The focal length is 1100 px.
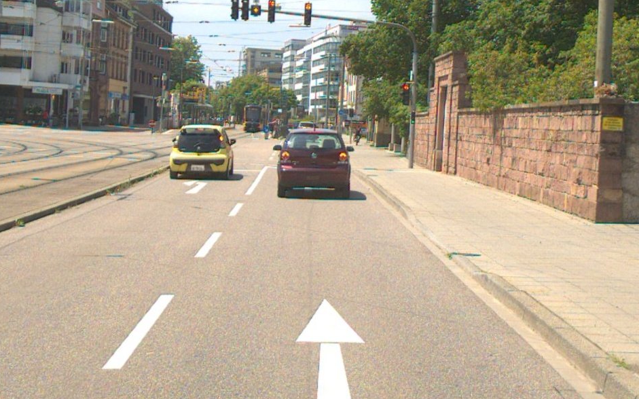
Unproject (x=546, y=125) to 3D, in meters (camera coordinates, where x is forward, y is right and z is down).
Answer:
(22.02, 4.57, -1.42)

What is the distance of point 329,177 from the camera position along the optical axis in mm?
23405

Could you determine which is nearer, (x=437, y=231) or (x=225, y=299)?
(x=225, y=299)

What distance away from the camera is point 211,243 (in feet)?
47.0

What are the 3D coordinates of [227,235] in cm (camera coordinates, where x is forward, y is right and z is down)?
(1527, -128, 47)

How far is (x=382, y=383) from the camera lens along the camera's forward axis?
6655 mm

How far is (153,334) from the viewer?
807 centimetres

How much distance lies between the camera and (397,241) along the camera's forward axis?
583 inches

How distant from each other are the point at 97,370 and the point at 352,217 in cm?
1184

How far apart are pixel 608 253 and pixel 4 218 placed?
8750mm

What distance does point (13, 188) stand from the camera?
2227 cm

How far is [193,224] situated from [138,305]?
24.8 feet

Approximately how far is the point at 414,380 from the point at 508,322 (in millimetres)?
2243

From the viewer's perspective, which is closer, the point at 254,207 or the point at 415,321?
the point at 415,321

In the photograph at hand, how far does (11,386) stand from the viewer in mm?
6531

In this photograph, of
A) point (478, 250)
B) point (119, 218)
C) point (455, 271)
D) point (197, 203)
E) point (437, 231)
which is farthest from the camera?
point (197, 203)

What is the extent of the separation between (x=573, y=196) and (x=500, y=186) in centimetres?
673

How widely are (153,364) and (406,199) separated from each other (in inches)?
584

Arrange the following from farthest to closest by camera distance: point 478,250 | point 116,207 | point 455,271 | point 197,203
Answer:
1. point 197,203
2. point 116,207
3. point 478,250
4. point 455,271

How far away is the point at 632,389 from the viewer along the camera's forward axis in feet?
20.7

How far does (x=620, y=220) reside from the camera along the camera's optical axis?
17.9 m

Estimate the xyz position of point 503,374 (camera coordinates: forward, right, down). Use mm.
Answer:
(6942, 1154, 1040)

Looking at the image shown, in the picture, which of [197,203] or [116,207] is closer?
[116,207]
